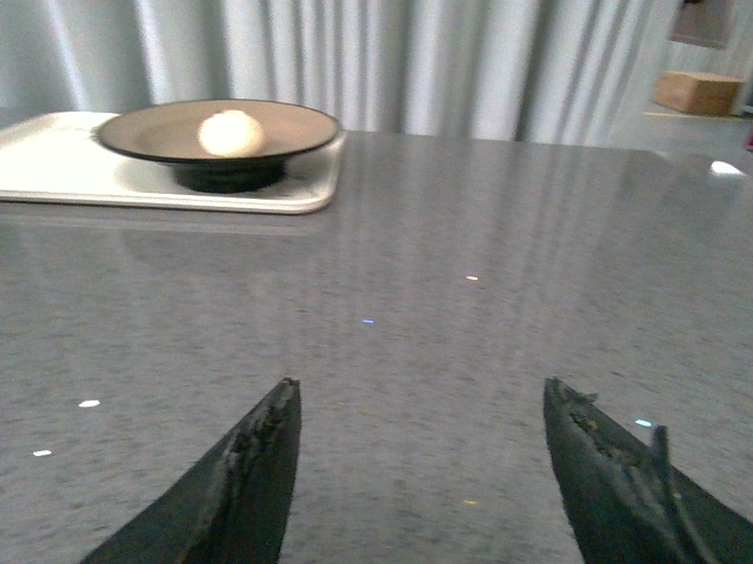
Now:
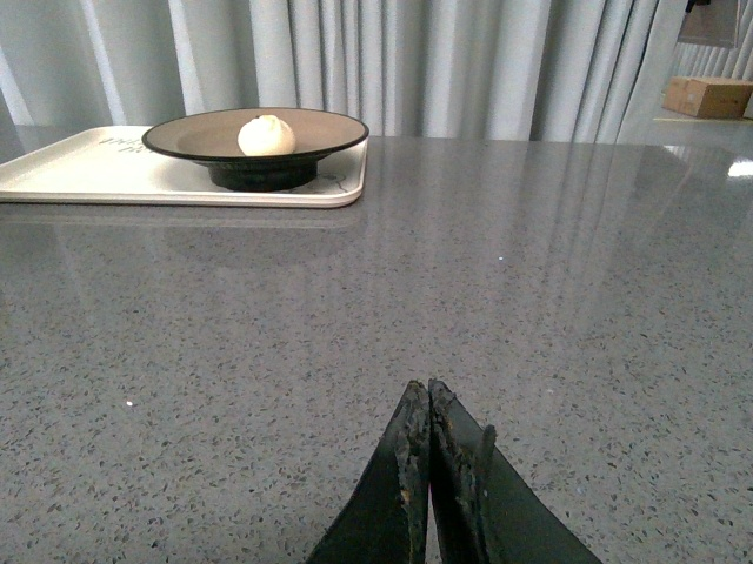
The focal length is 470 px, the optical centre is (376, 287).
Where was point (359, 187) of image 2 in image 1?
[331, 191]
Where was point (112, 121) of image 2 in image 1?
[75, 106]
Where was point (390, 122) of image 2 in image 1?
[369, 118]
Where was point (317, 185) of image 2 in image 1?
[286, 187]
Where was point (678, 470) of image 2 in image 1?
hidden
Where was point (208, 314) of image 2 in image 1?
[154, 339]
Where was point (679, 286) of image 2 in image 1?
[659, 310]
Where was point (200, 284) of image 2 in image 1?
[149, 302]
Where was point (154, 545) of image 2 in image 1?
out of view
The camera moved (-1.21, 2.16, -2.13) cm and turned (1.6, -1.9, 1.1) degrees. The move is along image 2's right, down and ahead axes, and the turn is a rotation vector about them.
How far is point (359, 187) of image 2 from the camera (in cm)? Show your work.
Same point in image 1: (331, 191)
Lens distortion: small
With the camera's turn undone = (331, 191) rotated by (-1.6, 1.9, -1.1) degrees = (345, 206)
Disparity in y = 206 - 187 = 19 px
Pixels from centre = 206 - 287 = -81 px
Depth = (focal length * move down - pixels from centre * move ahead) / disparity = (470 * 2.16 - (-81) * (-2.13)) / 19 = (1015.2 - 172.53) / 19 = 842.67 / 19 = 44.4 cm
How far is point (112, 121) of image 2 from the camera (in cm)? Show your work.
Same point in image 1: (75, 106)
Lens distortion: small
With the camera's turn undone = (75, 106) rotated by (-1.6, 1.9, -1.1) degrees = (96, 130)
Disparity in x = 96 - 112 = -16 px
Pixels from centre = 96 - 376 = -280 px
Depth = (focal length * move right - pixels from centre * move ahead) / disparity = (470 * (-1.21) - (-280) * (-2.13)) / (-16) = (-568.7 - 596.4) / (-16) = -1165.1 / (-16) = 72.8 cm
